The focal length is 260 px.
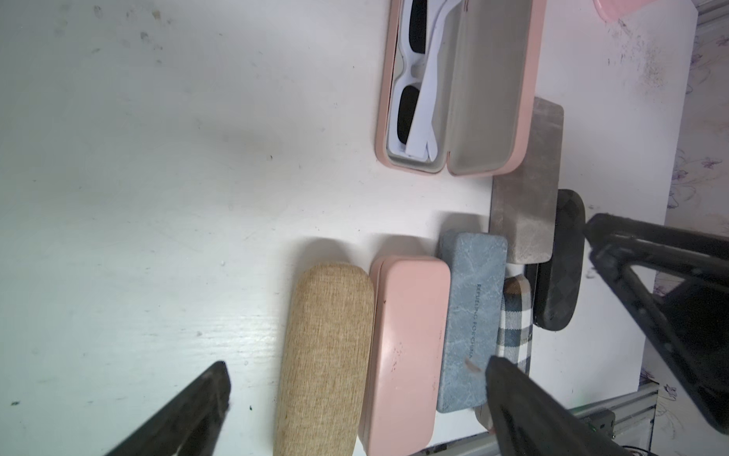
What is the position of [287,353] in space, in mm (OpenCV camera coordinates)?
(-55, 84, 188)

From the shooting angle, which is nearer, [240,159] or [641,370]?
[240,159]

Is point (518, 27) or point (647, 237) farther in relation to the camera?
point (518, 27)

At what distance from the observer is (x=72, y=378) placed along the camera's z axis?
0.16 metres

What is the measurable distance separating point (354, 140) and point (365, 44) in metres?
0.07

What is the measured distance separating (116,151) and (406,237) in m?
0.22

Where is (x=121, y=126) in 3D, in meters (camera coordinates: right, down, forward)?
(-0.145, -0.057, 0.154)

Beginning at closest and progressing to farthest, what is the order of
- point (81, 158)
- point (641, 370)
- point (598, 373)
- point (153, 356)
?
point (81, 158) → point (153, 356) → point (598, 373) → point (641, 370)

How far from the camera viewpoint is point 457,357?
246mm

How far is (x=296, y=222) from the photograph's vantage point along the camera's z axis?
203mm

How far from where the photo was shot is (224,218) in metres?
0.18

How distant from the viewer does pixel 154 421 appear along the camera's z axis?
0.07m

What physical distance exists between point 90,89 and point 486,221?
1.094 feet

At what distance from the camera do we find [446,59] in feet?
0.74

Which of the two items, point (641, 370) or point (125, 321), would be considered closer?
point (125, 321)

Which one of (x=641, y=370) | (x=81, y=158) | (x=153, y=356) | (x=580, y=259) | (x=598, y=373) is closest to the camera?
(x=81, y=158)

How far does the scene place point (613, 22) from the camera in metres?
0.38

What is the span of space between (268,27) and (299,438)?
0.876ft

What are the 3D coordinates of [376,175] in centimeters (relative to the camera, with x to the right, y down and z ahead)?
(1.1, -4.4, 22.9)

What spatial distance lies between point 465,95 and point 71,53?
265 millimetres

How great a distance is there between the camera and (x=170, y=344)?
177mm

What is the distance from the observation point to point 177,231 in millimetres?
171
